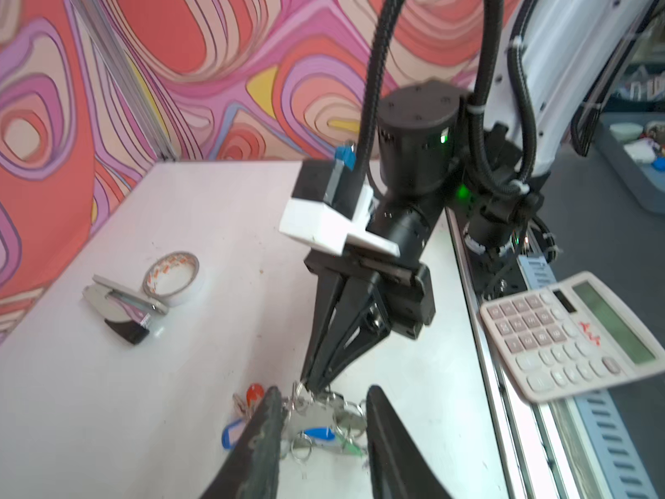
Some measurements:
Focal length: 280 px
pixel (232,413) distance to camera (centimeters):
33.7
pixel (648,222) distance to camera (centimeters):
48.4
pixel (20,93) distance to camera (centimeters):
46.3
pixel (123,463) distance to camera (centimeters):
31.1
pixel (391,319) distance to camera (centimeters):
22.7
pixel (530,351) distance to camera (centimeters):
34.6
